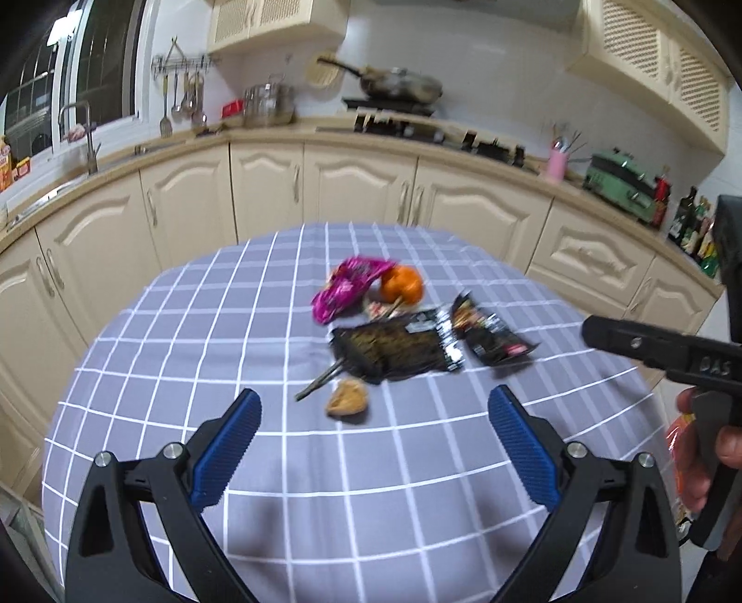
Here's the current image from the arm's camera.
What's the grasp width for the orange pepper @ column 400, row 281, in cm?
Somewhere near 3.5 cm.
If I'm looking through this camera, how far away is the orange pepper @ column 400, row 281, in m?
Its depth is about 0.233 m.
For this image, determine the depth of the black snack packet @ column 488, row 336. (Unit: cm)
It's 21.8 cm away.
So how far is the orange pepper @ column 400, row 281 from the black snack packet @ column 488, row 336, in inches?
It comes to 3.3 in.
